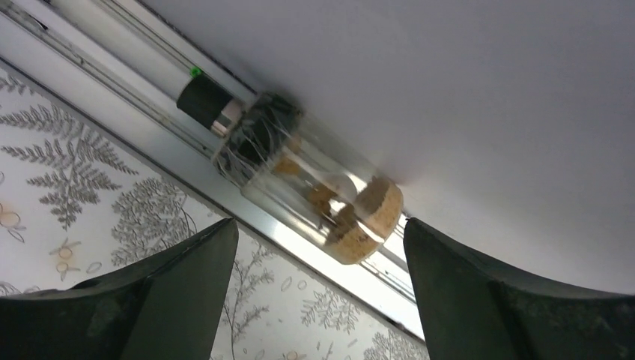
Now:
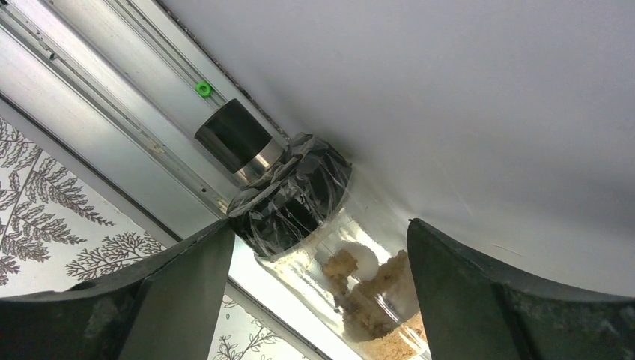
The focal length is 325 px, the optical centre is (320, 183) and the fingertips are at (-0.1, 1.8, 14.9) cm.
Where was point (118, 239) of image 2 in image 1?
[144, 184]
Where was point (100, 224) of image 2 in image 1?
[130, 174]
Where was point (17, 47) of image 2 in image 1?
[58, 57]
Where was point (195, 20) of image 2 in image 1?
[180, 20]
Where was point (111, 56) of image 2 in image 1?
[123, 56]
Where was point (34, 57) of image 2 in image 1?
[70, 63]
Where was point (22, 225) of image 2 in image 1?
[79, 178]
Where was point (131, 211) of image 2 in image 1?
[149, 163]
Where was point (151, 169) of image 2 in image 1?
[161, 134]
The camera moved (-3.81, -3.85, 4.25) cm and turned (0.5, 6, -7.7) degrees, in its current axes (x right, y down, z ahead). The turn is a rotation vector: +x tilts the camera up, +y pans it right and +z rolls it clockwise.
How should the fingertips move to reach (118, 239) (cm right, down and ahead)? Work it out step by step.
In image 1: (144, 184)
Lens distortion: small
Corrected for the turn = (144, 184) rotated by (-0.5, -6, 7.7) degrees = (99, 159)
Parallax in y = 159 − 239 = -80 px
Pixels from centre = 159 − 183 = -24 px
Depth = (focal length × move down − pixels from centre × move ahead) / parallax = (325 × (-3.85) − (-24) × 4.25) / (-80) = (-1251.25 − (-102)) / (-80) = -1149.25 / (-80) = 14.4 cm
Right of the camera ≈ -9.1 cm
Down from the camera ≈ 2.5 cm
Offset = (right, down, depth) − fingertips = (-9.1, 2.5, 14.4) − (-0.1, 1.8, 14.9) = (-9.0, 0.7, -0.5) cm
Between the fingers? no
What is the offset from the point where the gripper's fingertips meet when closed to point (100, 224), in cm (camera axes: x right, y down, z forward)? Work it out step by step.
In image 1: (130, 174)
Lens distortion: small
Corrected for the turn = (130, 174) rotated by (-0.5, -6, 7.7) degrees = (84, 147)
Parallax in y = 147 − 224 = -77 px
Pixels from centre = 147 − 183 = -36 px
Depth = (focal length × move down − pixels from centre × move ahead) / parallax = (325 × (-3.85) − (-36) × 4.25) / (-77) = (-1251.25 − (-153)) / (-77) = -1098.25 / (-77) = 14.3 cm
Right of the camera = (x − centre x) × depth / focal length = (100 − 320) × 14.3 / 325 = -9.7 cm
Down from the camera = (y − centre y) × depth / focal length = (224 − 183) × 14.3 / 325 = 1.8 cm
Offset = (right, down, depth) − fingertips = (-9.7, 1.8, 14.3) − (-0.1, 1.8, 14.9) = (-9.6, 0.0, -0.6) cm
Between the fingers? no
